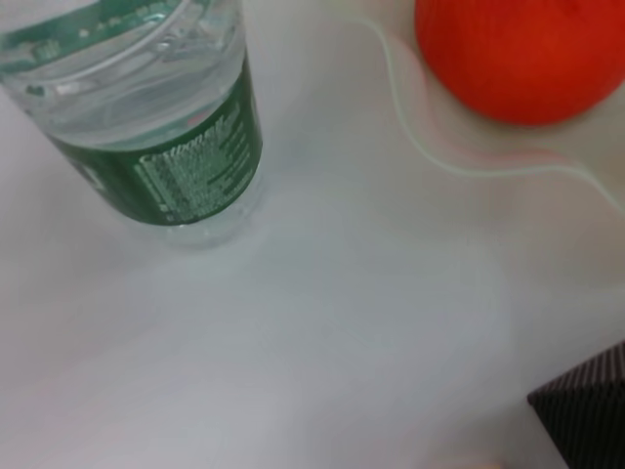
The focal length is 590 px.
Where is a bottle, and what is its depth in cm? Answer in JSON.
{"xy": [157, 108], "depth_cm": 13.8}
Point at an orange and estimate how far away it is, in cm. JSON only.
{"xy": [522, 54], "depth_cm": 20.1}
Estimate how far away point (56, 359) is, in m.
0.21
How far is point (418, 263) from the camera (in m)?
0.22
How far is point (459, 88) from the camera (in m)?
0.23
